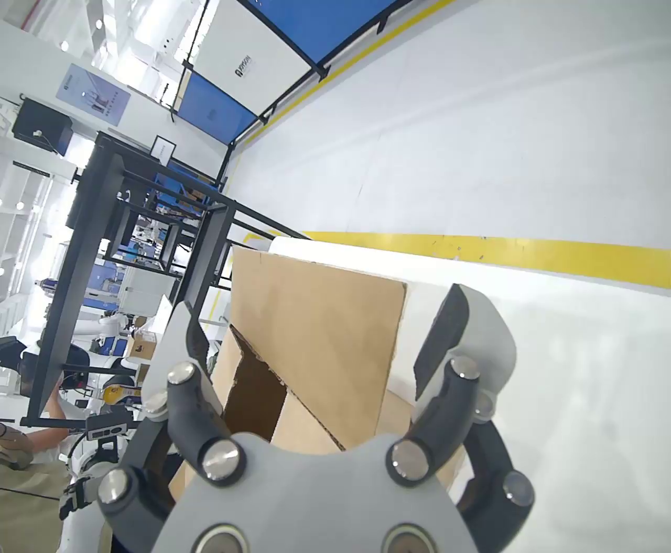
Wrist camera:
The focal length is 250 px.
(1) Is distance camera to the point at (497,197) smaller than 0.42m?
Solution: No.
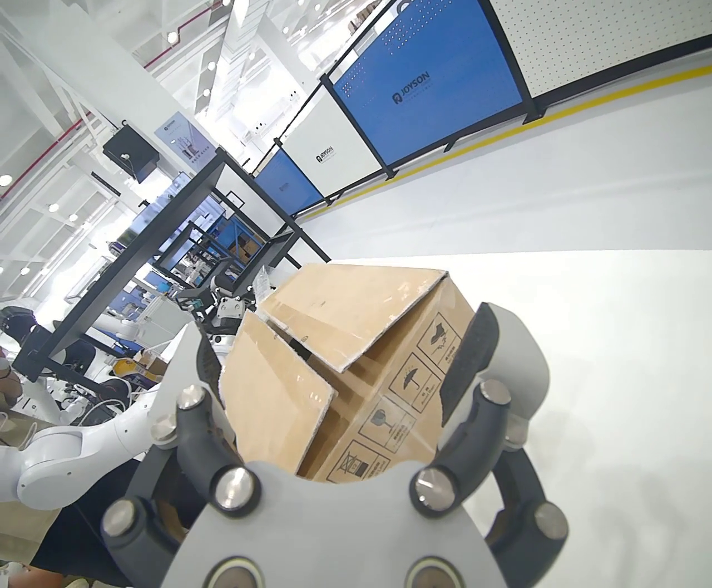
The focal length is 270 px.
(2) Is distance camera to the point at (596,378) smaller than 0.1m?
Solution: No.
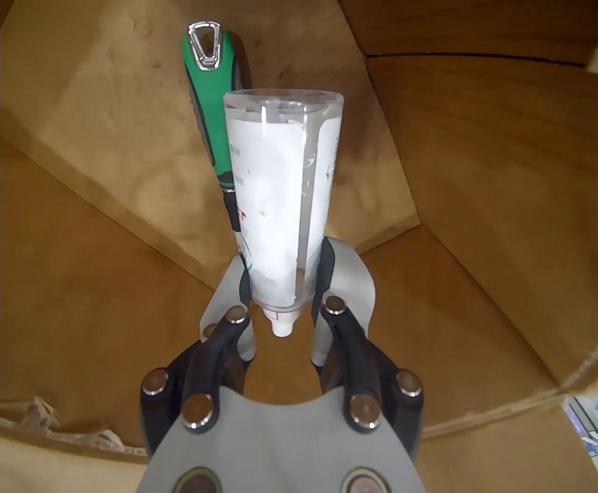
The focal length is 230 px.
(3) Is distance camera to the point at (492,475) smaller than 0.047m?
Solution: No.
